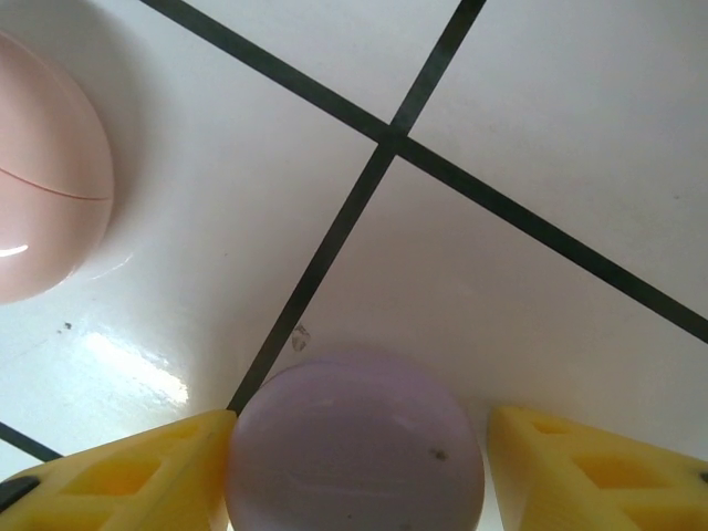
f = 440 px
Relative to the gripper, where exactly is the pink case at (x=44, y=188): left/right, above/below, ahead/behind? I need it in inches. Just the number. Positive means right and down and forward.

(-2.1, -2.1, 0.1)

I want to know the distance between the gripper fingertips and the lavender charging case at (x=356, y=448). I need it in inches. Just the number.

0.8

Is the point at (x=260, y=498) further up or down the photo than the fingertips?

down

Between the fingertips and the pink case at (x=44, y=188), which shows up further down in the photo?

the fingertips

